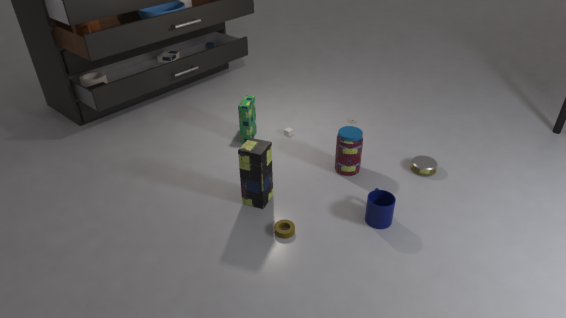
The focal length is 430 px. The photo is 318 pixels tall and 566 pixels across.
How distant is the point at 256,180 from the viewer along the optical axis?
1.24 meters

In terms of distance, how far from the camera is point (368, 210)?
47.54 inches

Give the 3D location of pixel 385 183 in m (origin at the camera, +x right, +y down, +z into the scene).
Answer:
(0.333, 0.081, 1.393)

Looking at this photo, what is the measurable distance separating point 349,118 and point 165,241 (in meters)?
0.93

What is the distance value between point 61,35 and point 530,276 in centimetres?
164.8

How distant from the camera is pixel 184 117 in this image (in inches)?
70.37

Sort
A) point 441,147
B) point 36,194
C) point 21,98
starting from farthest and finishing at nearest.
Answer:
point 21,98
point 441,147
point 36,194

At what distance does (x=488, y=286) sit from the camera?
104.6 centimetres

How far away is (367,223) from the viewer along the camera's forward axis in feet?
4.04

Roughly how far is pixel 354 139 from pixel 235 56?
901mm

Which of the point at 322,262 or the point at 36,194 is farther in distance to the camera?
the point at 36,194

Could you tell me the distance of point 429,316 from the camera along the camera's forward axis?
3.202ft

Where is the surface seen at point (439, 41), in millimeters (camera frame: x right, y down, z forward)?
(941, -707, 2563)

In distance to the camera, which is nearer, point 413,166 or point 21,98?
point 413,166

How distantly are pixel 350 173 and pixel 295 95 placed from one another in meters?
0.66

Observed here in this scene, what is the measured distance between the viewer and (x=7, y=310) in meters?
1.00

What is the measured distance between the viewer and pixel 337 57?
2.36 metres
